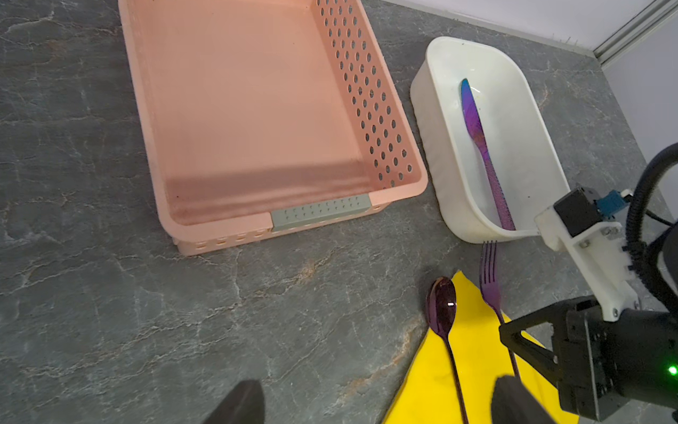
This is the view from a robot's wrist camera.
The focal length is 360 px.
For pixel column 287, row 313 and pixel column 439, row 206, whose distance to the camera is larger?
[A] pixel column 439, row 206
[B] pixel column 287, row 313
A

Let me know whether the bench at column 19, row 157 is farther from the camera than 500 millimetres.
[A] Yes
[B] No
B

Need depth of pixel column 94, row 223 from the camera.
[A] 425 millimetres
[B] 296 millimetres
B

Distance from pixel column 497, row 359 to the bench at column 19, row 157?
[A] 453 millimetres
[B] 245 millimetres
A

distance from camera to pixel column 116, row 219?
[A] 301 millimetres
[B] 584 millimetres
A

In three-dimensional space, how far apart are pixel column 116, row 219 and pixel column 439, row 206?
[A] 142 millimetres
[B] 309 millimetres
B

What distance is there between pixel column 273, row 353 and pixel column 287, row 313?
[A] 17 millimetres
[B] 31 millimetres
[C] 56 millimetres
B

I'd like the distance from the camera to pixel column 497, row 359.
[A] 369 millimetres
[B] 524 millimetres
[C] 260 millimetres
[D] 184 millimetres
A

